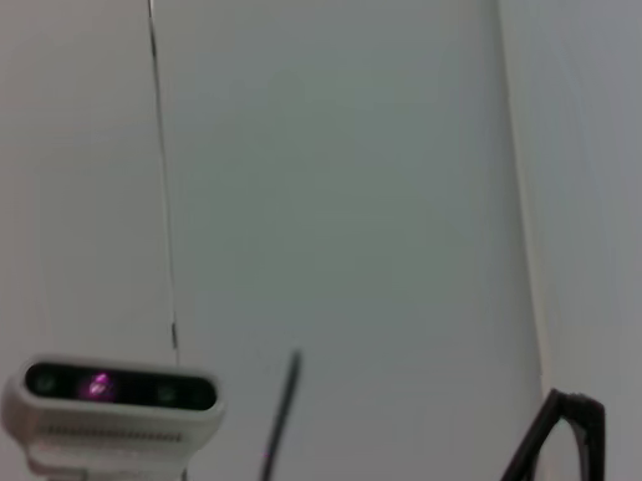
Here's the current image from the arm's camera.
<question>Distance of the spot at <492, 380> from the lens? Spell it out.</question>
<answer>Seven hundred forty-one millimetres</answer>
<question>How far does the camera sit from the spot at <147, 44>? Spell it out.</question>
<answer>Six hundred eighty-eight millimetres</answer>
<question>what is distance of the spot at <177, 214> to the camera
Spell it out.</question>
<answer>Six hundred ninety millimetres</answer>
